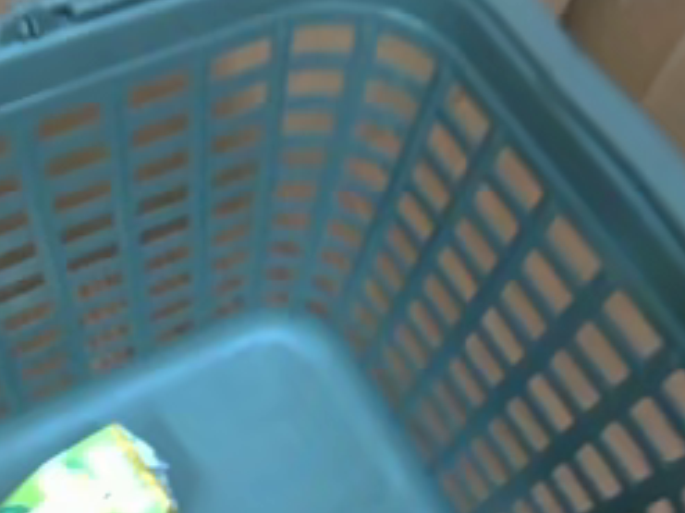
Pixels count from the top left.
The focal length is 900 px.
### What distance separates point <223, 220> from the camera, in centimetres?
Close to 44.1 centimetres.

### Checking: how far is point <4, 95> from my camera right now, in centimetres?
31.7 centimetres or so.

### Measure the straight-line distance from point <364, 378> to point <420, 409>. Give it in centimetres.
It's about 5.1 centimetres.

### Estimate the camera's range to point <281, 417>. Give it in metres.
Roughly 0.505 metres.

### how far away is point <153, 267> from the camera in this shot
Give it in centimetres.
The depth is 43.8 centimetres.

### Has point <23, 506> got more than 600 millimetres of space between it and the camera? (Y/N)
N

